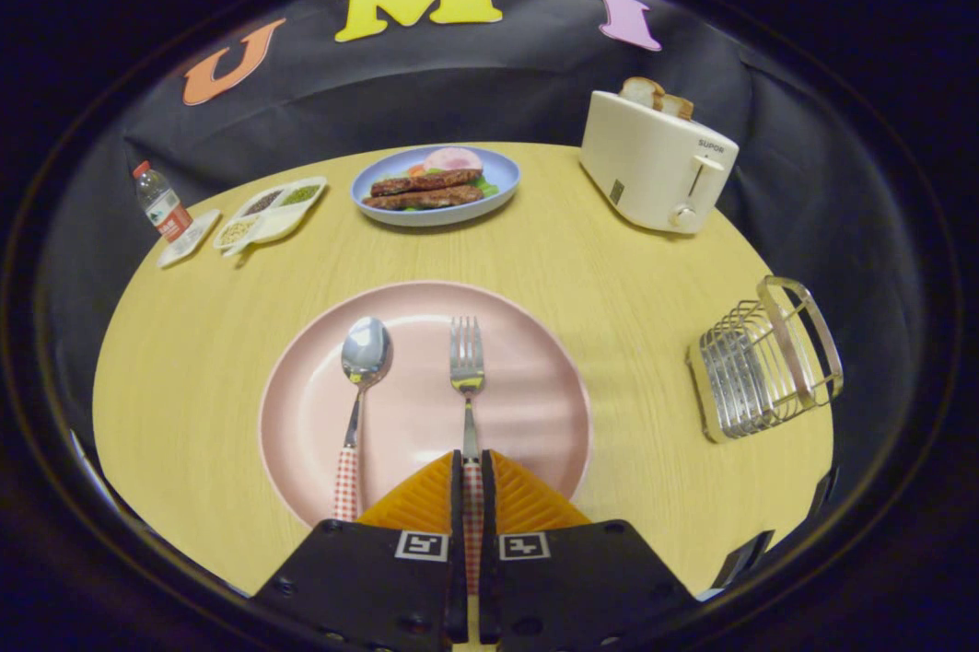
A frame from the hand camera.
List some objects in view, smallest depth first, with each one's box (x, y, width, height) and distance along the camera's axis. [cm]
1. pink plate: [260, 281, 332, 245], 17.4 cm
2. silver spoon: [332, 317, 60, 204], 18.4 cm
3. white toaster: [579, 91, 160, 143], 21.5 cm
4. grilled meat: [363, 184, 121, 26], 25.5 cm
5. grilled meat: [370, 169, 112, 27], 27.0 cm
6. white divided dish: [215, 176, 112, 80], 28.0 cm
7. blue plate: [351, 145, 169, 82], 33.3 cm

